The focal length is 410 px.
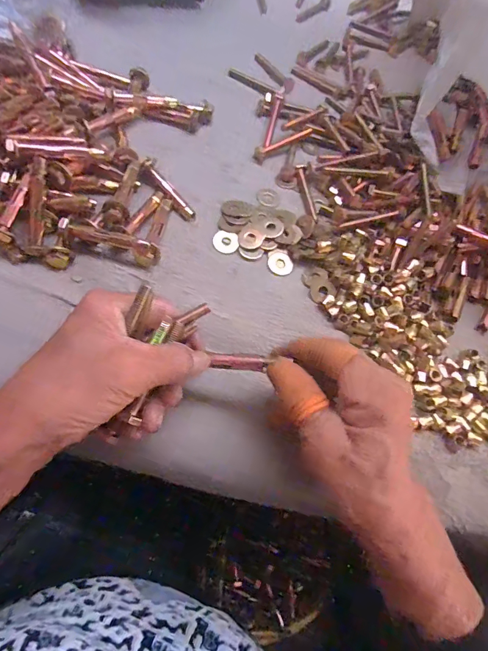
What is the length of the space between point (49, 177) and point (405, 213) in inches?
11.23

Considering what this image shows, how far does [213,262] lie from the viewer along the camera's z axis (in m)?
0.326

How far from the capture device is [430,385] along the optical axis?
0.303 meters

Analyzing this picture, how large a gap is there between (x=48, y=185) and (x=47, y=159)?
0.017 meters

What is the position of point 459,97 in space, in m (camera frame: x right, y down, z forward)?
(0.218, -0.230, 0.410)

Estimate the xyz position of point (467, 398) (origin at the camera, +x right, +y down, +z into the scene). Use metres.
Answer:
(0.167, 0.054, 0.303)

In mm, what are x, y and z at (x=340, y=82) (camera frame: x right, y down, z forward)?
(107, -268, 448)

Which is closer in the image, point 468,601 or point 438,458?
point 468,601

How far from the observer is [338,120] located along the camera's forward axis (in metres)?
0.406

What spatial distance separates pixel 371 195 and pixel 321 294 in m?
0.117

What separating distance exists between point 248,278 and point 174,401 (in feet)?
0.412

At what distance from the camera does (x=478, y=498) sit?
0.280m

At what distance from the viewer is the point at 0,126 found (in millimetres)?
287

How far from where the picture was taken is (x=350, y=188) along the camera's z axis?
1.230ft

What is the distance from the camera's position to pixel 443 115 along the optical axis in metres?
0.404

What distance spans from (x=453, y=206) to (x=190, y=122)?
257mm

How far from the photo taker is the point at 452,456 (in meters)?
0.287

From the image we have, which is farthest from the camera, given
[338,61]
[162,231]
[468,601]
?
[338,61]

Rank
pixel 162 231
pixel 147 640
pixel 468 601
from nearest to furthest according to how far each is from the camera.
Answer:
pixel 468 601 < pixel 147 640 < pixel 162 231

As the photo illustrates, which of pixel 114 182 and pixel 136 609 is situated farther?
pixel 114 182

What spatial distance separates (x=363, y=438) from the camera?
20.9 centimetres

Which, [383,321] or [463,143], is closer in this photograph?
[383,321]

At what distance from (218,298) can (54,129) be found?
17.7cm
